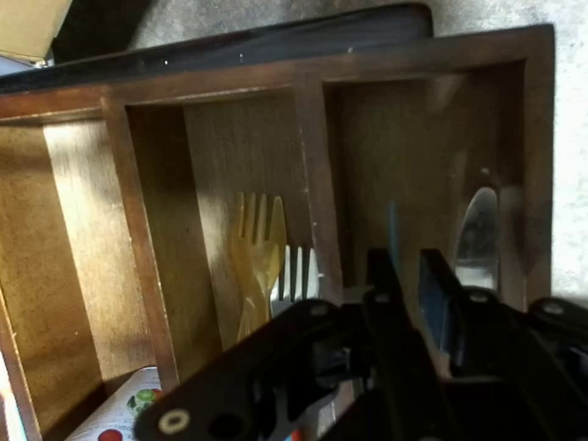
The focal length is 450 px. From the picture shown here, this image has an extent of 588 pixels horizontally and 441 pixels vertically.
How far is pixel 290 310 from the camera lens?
121 millimetres

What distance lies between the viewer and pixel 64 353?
0.224m

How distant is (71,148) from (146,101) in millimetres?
78

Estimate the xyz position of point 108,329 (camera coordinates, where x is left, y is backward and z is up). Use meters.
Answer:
(0.095, -0.238, -0.056)

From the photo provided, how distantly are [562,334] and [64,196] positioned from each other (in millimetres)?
215

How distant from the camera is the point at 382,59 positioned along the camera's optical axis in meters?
0.134

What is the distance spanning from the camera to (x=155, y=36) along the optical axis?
955 mm

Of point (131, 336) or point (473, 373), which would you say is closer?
point (473, 373)

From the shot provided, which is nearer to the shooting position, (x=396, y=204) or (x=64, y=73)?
(x=396, y=204)

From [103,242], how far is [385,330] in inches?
6.58

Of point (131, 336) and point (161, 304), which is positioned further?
point (131, 336)

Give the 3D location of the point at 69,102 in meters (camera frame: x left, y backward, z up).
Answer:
(0.079, -0.165, 0.042)

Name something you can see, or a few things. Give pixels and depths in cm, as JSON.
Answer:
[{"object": "wooden tray", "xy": [314, 152], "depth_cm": 14.3}, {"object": "slim blue strip", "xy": [394, 230], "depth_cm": 17.3}, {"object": "shiny knife", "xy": [478, 245], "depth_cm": 16.3}, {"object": "yellow fork", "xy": [255, 250], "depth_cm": 20.3}, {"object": "pale fork", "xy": [299, 276], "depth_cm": 19.6}]

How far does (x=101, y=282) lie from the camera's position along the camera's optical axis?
232mm

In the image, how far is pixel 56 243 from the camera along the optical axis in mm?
222

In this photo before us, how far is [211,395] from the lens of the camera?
91mm

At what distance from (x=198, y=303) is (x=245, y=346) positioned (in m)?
0.104

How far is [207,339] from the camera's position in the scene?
0.690 ft
